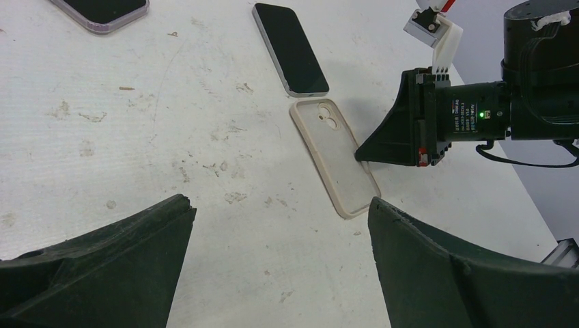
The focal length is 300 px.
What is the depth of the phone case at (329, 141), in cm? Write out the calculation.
Physical size ≈ 15.7 cm
Edges: (310, 100), (363, 212)
Size in pixels = √((363 - 310)² + (212 - 100)²) = 124 px
Depth = focal length · physical size / size in pixels = 300 · 15.7 / 124 = 38.0 cm
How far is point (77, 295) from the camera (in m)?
0.070
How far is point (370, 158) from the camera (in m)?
0.363
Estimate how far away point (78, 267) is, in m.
0.070
